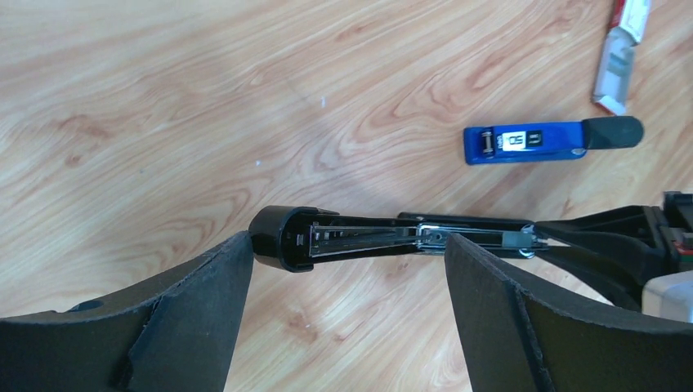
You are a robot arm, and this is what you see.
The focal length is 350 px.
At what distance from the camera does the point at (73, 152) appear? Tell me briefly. 198 mm.
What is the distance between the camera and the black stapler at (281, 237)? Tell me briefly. The depth is 146 mm.
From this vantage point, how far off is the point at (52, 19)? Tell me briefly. Depth: 194 mm.
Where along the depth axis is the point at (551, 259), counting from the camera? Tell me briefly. I'd say 295 mm.
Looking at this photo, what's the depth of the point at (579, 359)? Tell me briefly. I'd estimate 63 mm.
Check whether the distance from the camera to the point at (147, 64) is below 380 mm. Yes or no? Yes
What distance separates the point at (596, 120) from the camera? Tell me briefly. About 286 mm from the camera.
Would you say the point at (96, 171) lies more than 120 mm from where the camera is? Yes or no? Yes
